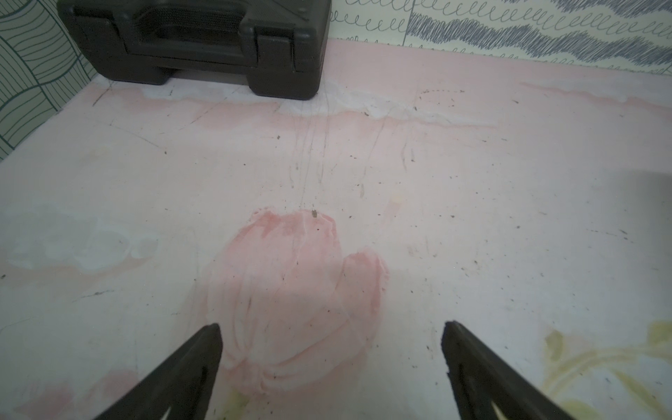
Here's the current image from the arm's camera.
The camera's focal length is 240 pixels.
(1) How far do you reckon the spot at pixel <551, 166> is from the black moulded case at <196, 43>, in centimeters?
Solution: 34.8cm
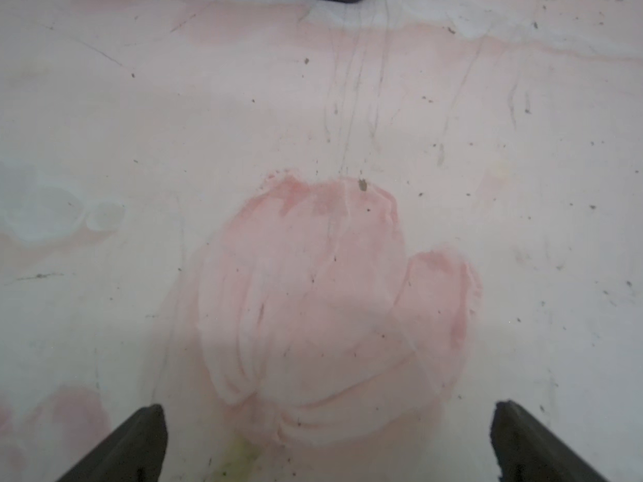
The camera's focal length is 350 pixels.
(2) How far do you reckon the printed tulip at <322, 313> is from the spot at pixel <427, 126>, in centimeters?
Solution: 10.8cm
